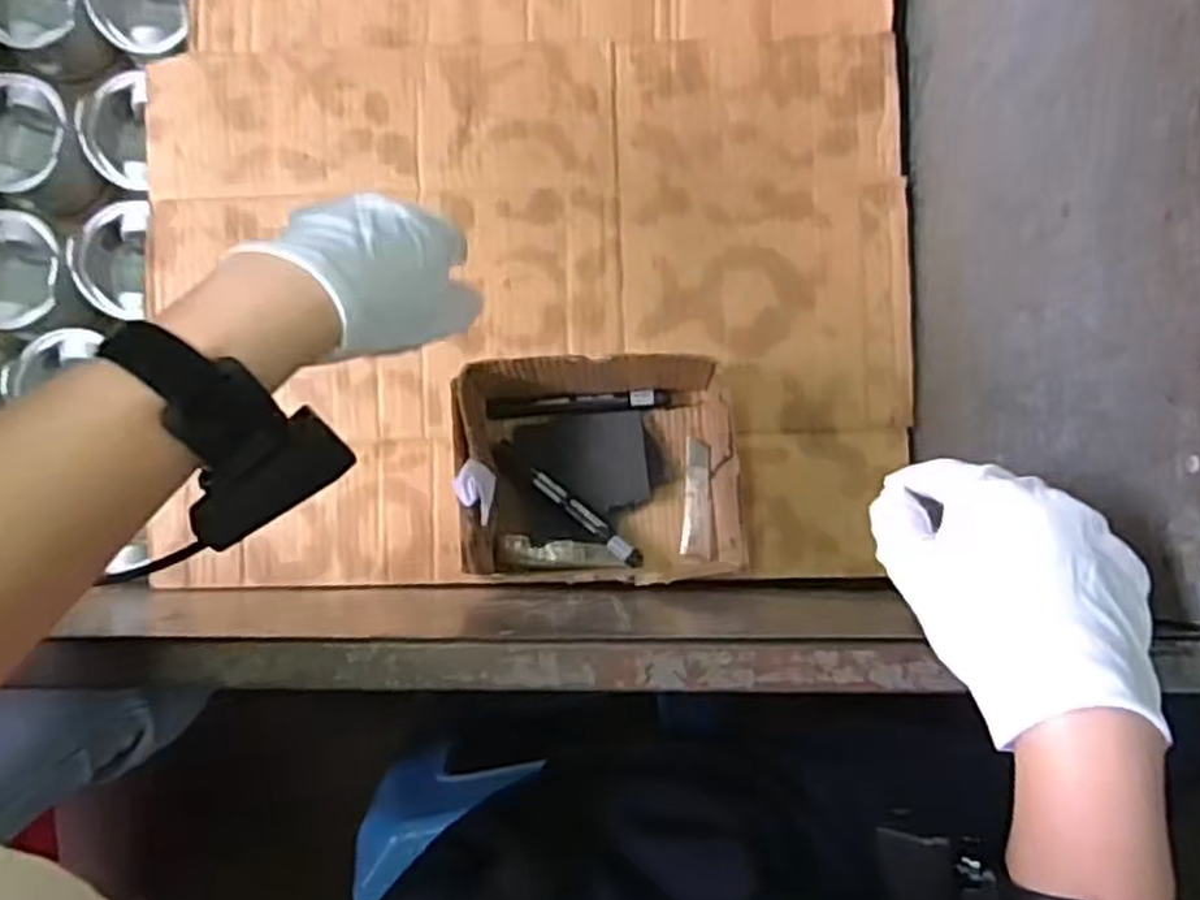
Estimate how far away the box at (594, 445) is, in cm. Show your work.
Endpoints: (453, 469), (739, 469)
Actual span ≈ 22.0 cm
Span in pixels = 739 − 453 = 286 px
Focal length ≈ 890 px
Distance = focal length × actual span / span in pixels = 890 × 22.0 / 286 = 68.5 cm
